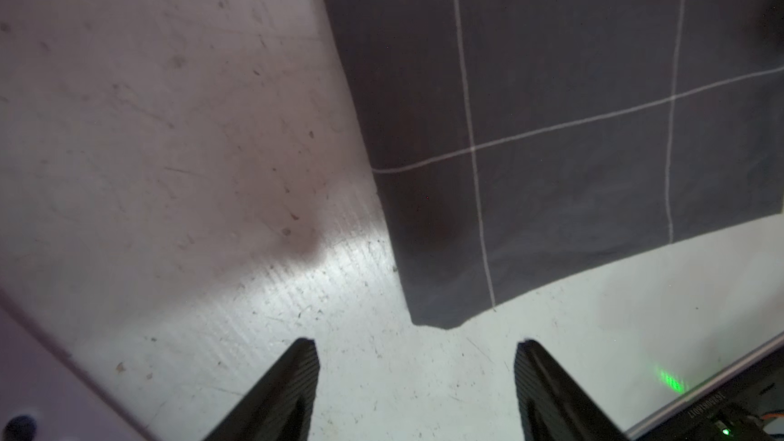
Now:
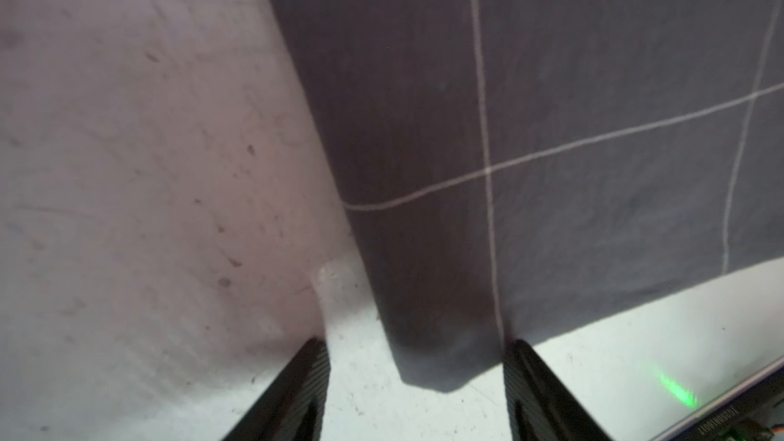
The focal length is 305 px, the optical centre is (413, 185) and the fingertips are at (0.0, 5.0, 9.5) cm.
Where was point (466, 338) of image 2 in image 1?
[461, 282]
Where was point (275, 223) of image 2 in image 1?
[323, 188]
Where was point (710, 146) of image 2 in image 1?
[643, 135]
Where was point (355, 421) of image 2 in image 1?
[375, 363]
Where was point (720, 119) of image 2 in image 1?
[647, 115]
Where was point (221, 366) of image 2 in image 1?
[277, 300]
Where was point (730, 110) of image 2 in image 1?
[655, 108]
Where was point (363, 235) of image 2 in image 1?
[385, 191]
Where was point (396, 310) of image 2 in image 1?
[407, 253]
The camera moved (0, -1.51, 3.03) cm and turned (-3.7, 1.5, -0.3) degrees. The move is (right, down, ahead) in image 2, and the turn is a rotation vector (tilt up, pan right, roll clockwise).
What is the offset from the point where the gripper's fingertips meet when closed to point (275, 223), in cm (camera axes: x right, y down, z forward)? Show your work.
Same point in image 1: (323, 188)
Lens distortion: small
Without the rotation = (323, 188) rotated by (3.7, -1.5, 0.3) degrees = (314, 168)
Disparity in y = 168 - 223 = -55 px
Pixels from centre = 168 - 185 = -17 px
Depth = (focal length * move down - pixels from centre * move ahead) / disparity = (305 * (-1.51) - (-17) * 3.03) / (-55) = (-460.55 - (-51.51)) / (-55) = -409.04 / (-55) = 7.4 cm
Right of the camera = (x - centre x) * depth / focal length = (275 - 413) * 7.4 / 305 = -3.3 cm
Down from the camera = (y - centre y) * depth / focal length = (223 - 185) * 7.4 / 305 = 0.9 cm
Offset = (right, down, depth) - fingertips = (-3.3, 0.9, 7.4) - (0.0, 5.0, 9.5) = (-3.3, -4.1, -2.1) cm
Would the fingertips close on that exact spot? no
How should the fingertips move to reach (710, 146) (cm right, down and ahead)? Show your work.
Same point in image 1: (643, 135)
Lens distortion: small
Without the rotation = (643, 135) rotated by (3.7, -1.5, 0.3) degrees = (634, 117)
Disparity in x = 634 - 710 = -76 px
Pixels from centre = 634 - 413 = 221 px
Depth = (focal length * move right - pixels from centre * move ahead) / disparity = (305 * 0 - 221 * 3.03) / (-76) = (0 - 669.63) / (-76) = -669.63 / (-76) = 8.8 cm
Right of the camera = (x - centre x) * depth / focal length = (710 - 413) * 8.8 / 305 = 8.6 cm
Down from the camera = (y - centre y) * depth / focal length = (146 - 185) * 8.8 / 305 = -1.1 cm
Offset = (right, down, depth) - fingertips = (8.6, -1.1, 8.8) - (0.0, 5.0, 9.5) = (8.6, -6.1, -0.7) cm
Would the fingertips close on that exact spot? no
